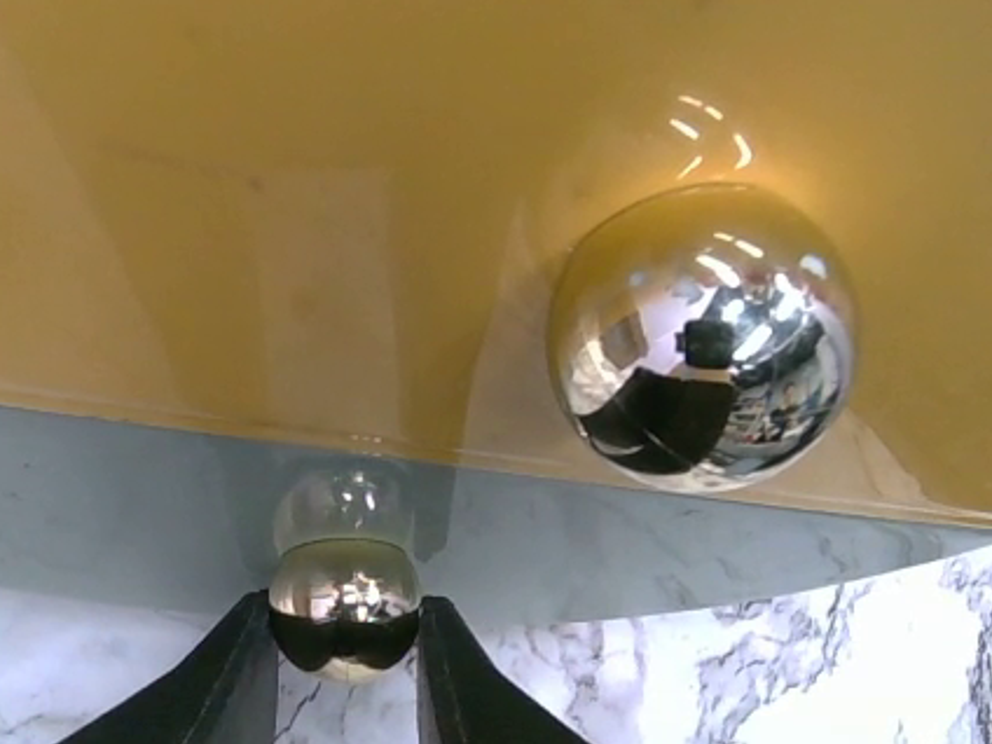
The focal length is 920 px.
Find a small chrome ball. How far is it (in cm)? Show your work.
Location: (700, 328)
Edges: (703, 186), (703, 490)
Size in the image = 490 − 186 = 304 px
Actual size ≈ 2.4 cm
Distance = focal length × actual size / size in the image = 920 × 2.4 / 304 = 7.3 cm
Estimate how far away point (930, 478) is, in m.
0.13
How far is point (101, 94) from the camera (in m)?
0.07
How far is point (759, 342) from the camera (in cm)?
6.7
